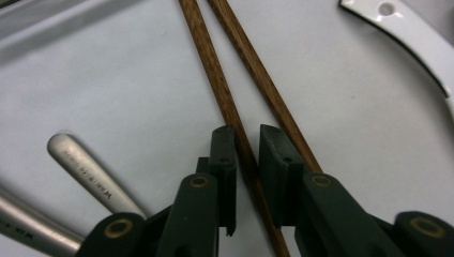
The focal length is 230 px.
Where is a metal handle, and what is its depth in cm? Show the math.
Location: (89, 175)
Endpoints: (87, 189), (105, 171)
Apparent size = sqrt((105 - 87)^2 + (189 - 171)^2) = 25 px
Physical size ≈ 1.2 cm
Depth = focal length * physical size / apparent size = 230 * 1.2 / 25 = 11.0 cm
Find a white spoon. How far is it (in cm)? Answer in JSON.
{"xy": [412, 36], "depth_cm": 10.3}
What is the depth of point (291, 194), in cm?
7.2
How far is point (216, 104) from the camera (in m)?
0.111
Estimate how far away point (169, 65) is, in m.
0.110
